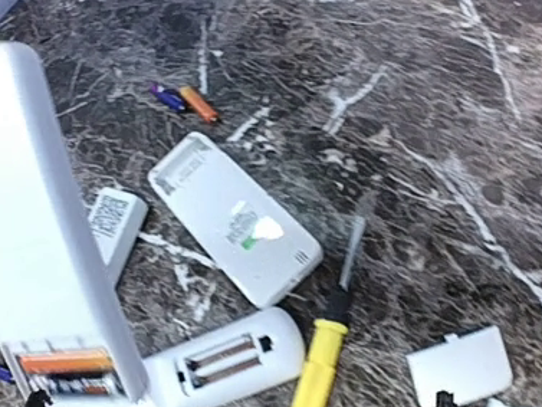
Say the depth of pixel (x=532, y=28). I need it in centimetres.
32.6 cm
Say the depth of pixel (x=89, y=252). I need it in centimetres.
15.0 cm
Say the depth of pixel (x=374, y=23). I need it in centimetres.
36.7 cm
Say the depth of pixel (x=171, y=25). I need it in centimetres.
43.2 cm
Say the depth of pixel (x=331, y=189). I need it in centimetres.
32.5 cm
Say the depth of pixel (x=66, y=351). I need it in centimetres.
15.3 cm
